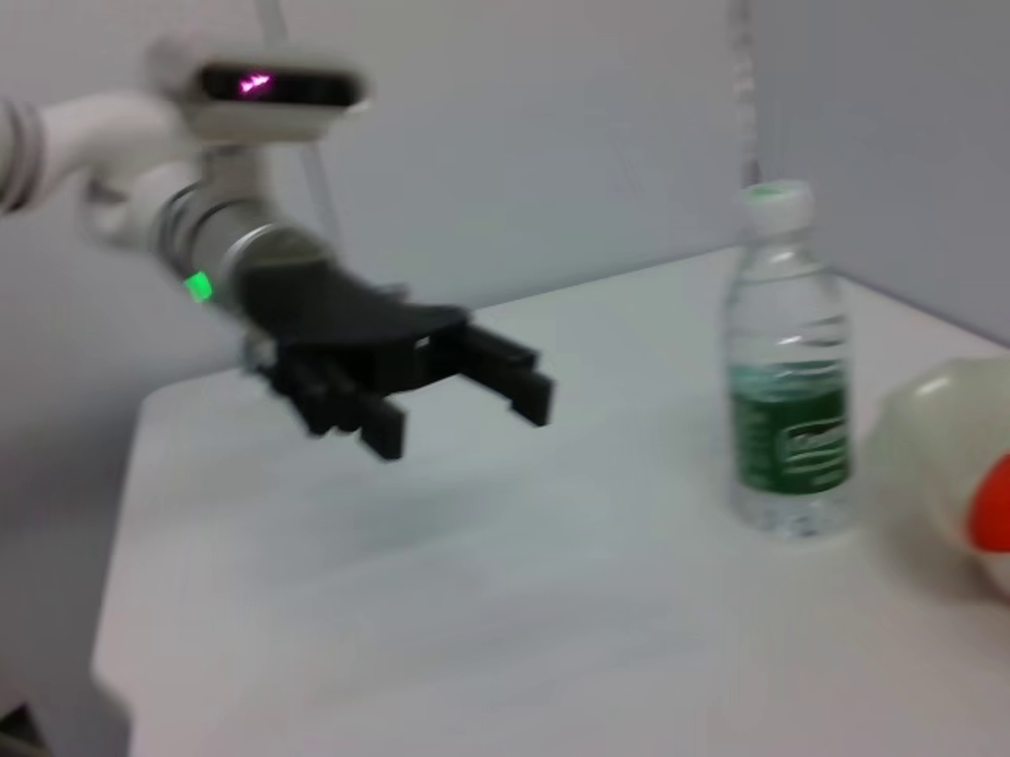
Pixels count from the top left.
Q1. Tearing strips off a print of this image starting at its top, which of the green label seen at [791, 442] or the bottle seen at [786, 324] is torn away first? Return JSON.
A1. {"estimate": "the bottle"}

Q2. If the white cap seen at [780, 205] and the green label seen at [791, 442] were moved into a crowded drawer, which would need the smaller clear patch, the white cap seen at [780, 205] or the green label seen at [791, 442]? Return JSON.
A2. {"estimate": "the white cap"}

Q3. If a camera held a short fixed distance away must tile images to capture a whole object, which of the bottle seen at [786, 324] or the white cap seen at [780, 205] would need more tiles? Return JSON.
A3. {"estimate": "the bottle"}

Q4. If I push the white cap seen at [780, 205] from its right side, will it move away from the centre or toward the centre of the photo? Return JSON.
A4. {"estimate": "toward the centre"}

